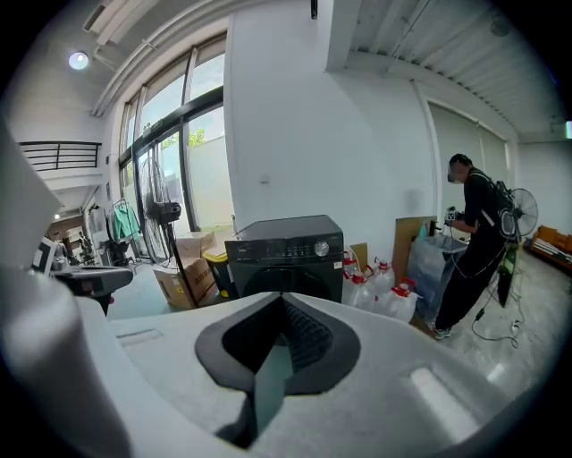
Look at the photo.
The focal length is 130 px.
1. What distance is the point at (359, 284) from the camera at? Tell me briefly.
Depth: 0.72m.
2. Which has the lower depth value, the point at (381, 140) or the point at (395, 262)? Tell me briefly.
The point at (381, 140) is closer.
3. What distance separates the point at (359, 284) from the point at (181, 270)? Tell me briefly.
approx 1.31m
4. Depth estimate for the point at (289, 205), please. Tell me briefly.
1.32m or so.
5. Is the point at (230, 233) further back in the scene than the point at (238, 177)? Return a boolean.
True
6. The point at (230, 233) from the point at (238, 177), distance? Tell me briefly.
I'd say 0.82m.
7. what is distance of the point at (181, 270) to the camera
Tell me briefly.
The point at (181, 270) sits about 0.92m away.
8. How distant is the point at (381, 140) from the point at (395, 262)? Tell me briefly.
Roughly 1.32m in a straight line.
